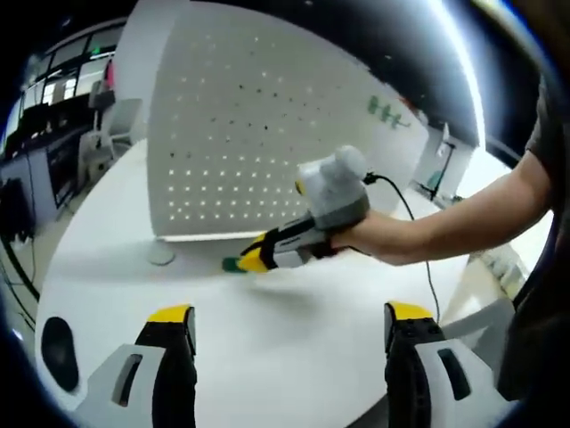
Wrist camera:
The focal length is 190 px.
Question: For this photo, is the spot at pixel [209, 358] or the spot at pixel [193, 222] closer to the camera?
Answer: The spot at pixel [209, 358].

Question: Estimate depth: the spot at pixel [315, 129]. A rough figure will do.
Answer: 29 cm.

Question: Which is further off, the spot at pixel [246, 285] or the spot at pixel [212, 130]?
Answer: The spot at pixel [246, 285].

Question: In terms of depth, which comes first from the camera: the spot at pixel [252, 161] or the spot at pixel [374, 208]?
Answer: The spot at pixel [252, 161].

